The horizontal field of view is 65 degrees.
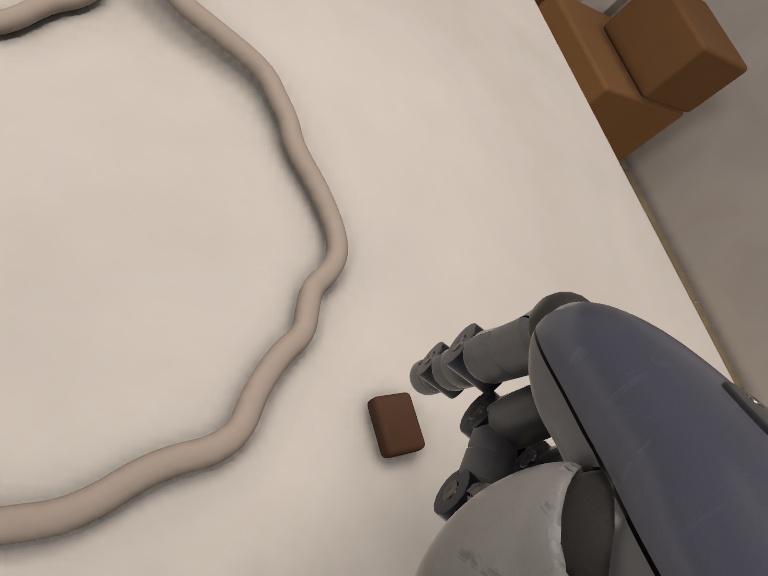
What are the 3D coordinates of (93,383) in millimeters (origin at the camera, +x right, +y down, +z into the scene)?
(-113, 37, 234)

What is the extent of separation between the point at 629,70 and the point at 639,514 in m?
2.081

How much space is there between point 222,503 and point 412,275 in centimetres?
17.7

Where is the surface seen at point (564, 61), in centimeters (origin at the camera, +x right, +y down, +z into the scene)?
(20.0, -25.1, 66.4)

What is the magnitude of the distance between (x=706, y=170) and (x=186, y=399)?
2.431 m

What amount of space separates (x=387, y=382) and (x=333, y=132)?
6.61 inches

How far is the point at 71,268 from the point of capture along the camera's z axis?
0.250m

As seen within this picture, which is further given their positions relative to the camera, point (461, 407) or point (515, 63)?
point (515, 63)

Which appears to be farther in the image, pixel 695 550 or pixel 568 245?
pixel 568 245

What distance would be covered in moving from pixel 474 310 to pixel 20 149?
259mm

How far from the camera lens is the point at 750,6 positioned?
212.1cm

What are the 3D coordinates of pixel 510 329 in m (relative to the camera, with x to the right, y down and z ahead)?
(0.032, 0.010, 0.152)

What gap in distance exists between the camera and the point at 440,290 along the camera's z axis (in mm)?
374

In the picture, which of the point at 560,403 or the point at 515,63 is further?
the point at 515,63

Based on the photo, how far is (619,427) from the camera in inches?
3.72

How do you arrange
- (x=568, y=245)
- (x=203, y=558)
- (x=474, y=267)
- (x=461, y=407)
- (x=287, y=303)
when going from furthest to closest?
(x=568, y=245) > (x=474, y=267) > (x=461, y=407) > (x=287, y=303) > (x=203, y=558)

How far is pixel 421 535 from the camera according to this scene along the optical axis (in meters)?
0.286

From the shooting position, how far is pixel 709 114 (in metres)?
2.237

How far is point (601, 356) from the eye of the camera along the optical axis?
4.32 inches

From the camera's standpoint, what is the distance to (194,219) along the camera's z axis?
0.295m

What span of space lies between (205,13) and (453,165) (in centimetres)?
19.7

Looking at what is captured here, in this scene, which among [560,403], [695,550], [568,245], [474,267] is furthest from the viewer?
[568,245]

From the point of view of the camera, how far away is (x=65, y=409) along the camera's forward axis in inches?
8.83
